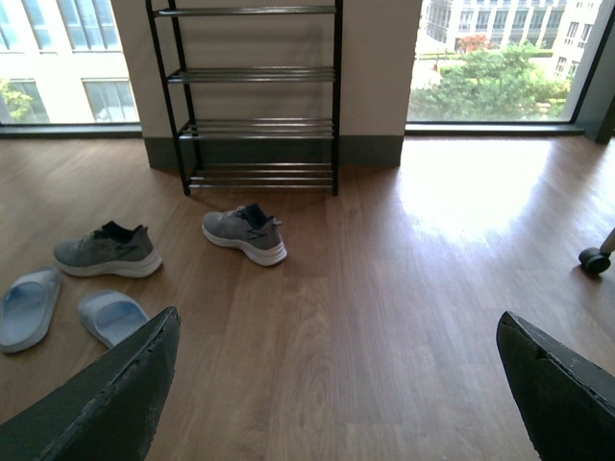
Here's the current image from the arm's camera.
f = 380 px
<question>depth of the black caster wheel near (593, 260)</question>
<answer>Approx. 0.886 meters</answer>
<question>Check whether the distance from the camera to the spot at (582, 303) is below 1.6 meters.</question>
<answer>Yes</answer>
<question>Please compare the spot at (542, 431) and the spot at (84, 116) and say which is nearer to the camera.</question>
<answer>The spot at (542, 431)</answer>
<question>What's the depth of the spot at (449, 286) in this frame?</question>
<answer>Approx. 0.863 meters</answer>
